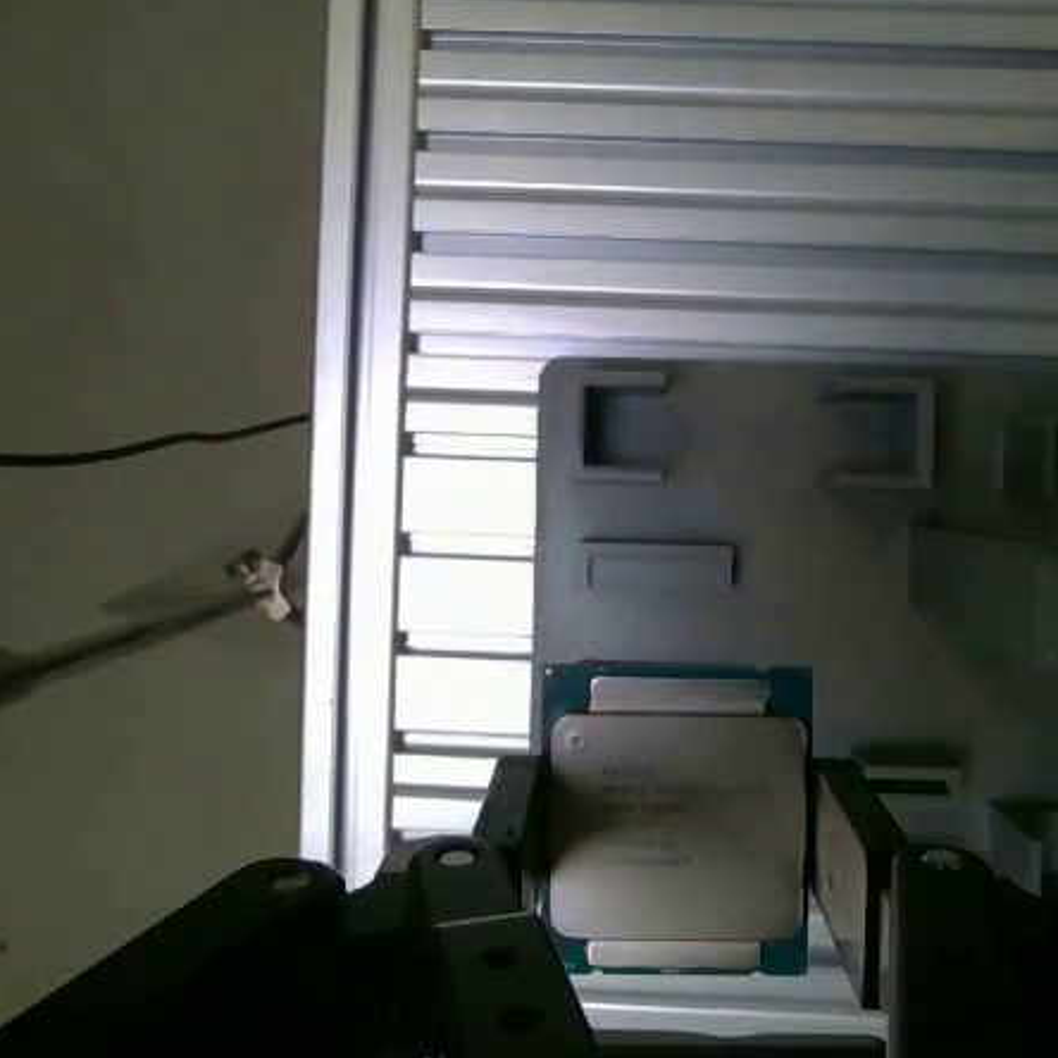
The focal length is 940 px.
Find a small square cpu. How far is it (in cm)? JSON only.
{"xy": [680, 763], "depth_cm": 15.6}
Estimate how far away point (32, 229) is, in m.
1.208
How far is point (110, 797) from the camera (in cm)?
123.5
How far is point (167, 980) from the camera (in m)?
0.084
